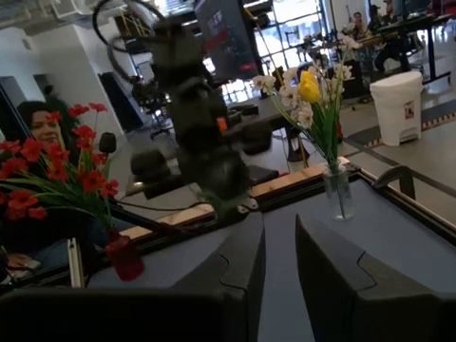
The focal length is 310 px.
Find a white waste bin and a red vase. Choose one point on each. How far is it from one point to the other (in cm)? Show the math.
White waste bin: at (396, 90), depth ≈ 279.6 cm
Red vase: at (122, 252), depth ≈ 68.4 cm
Offset in the image plane ≈ 185.5 cm
Depth offset = 279.6 - 68.4 = 211.2 cm
Straight-line distance = √(offset in the image plane² + depth offset²) = √(185.5² + 211.2²) = 281.1 cm
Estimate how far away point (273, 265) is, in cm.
61.2
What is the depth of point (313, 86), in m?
0.53
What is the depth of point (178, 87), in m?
0.36
